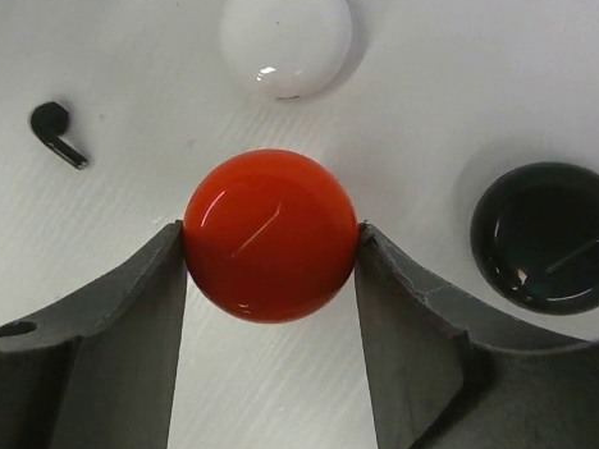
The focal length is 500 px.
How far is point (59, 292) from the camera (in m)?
0.22
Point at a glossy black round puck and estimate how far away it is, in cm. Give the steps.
Location: (556, 232)
Edge pixels: (522, 304), (589, 170)
Apparent size = sqrt((589 - 522)^2 + (304 - 170)^2) = 150 px
True size ≈ 4.7 cm
Distance = focal length * true size / apparent size = 500 * 4.7 / 150 = 15.7 cm
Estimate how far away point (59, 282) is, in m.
0.22
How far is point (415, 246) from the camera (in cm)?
18.1
